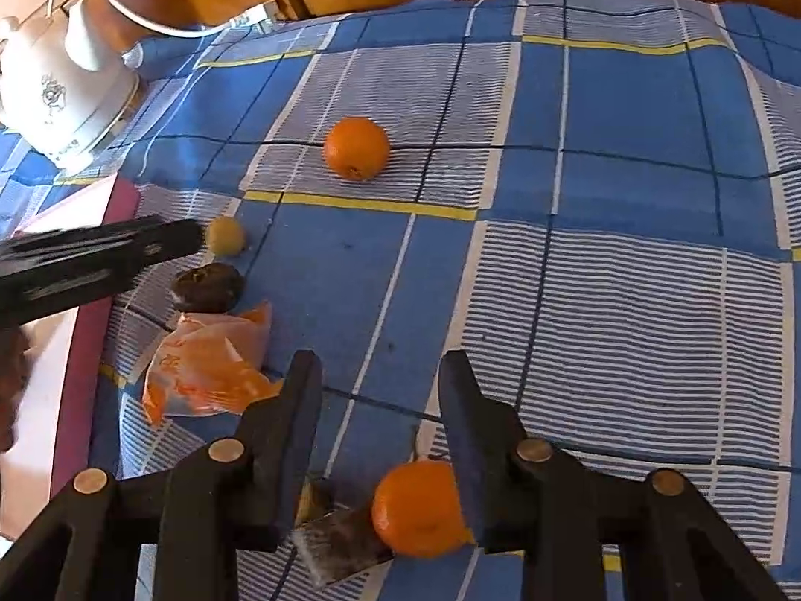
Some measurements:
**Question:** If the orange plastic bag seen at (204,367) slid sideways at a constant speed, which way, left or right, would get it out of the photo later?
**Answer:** Right.

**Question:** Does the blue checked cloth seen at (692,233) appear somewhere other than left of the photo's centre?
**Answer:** Yes.

